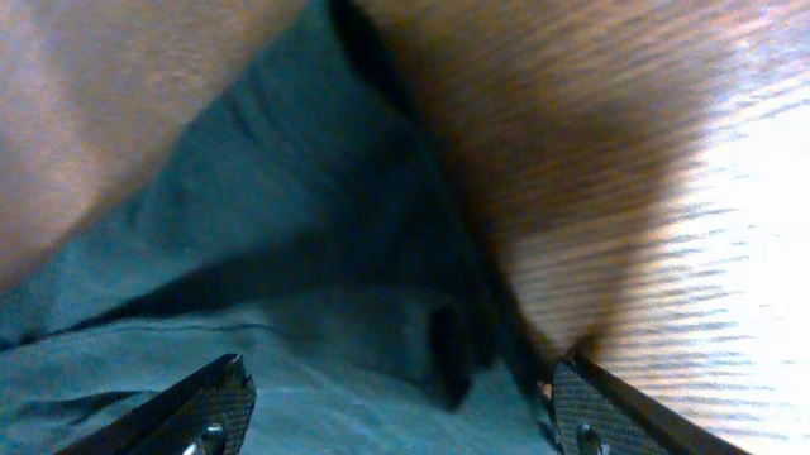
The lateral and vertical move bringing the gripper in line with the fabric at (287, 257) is 0.030 meters to the left and 0.018 meters up.
